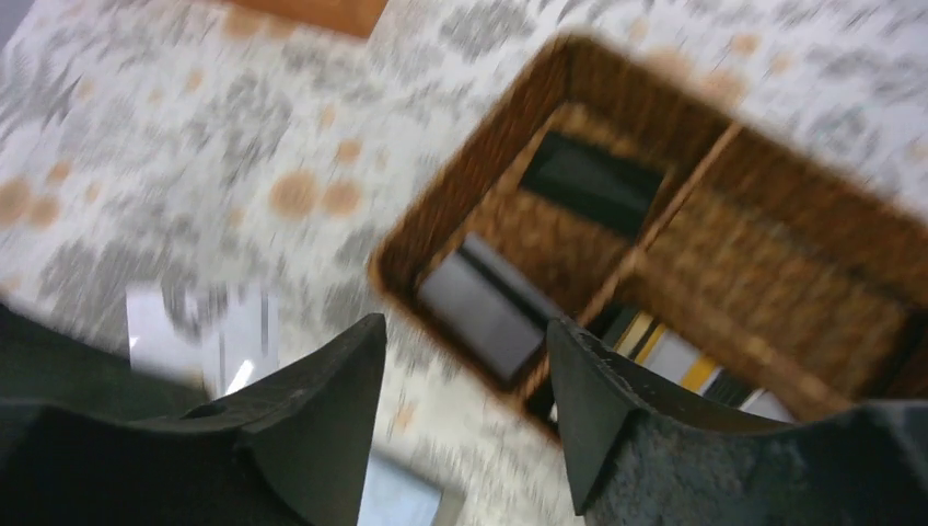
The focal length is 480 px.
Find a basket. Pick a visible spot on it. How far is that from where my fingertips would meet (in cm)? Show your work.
Where the fingertips would meet: at (465, 326), depth ≈ 14.9 cm
Basket: at (787, 285), depth ≈ 28.7 cm
Forward = object depth - fingertip depth = 28.7 - 14.9 = 13.8 cm
Right of the fingertips ≈ 19.6 cm
Down from the fingertips ≈ -0.8 cm
Straight-line distance = sqrt(forward^2 + right^2 + down^2) = sqrt(13.8^2 + 19.6^2 + (-0.8)^2) = 24.0 cm
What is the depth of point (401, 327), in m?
0.326
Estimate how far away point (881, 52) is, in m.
0.310
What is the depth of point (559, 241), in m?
0.317
